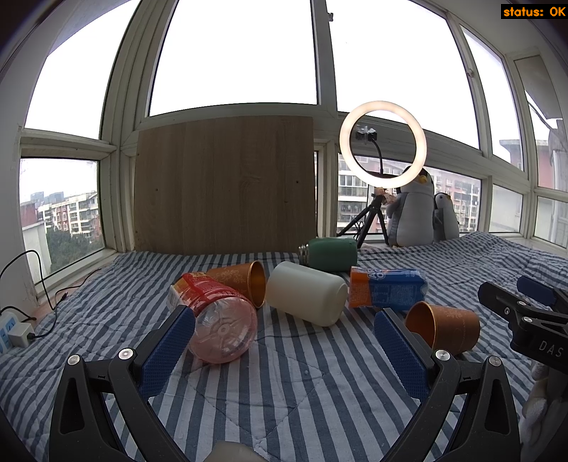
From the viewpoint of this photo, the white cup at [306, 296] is 10.6 inches away.
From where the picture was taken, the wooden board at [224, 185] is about 22.5 inches away.
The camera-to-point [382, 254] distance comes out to 22.2 inches.
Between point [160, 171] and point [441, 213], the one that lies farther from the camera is point [441, 213].
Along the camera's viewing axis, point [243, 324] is 8.6 inches out.
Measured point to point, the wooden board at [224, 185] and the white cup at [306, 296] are 16.7 inches apart.
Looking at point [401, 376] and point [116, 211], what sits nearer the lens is point [401, 376].
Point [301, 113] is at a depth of 23.1 inches.
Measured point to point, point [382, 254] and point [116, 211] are 33.6 inches apart.
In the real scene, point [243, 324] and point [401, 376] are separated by 6.9 inches, point to point.
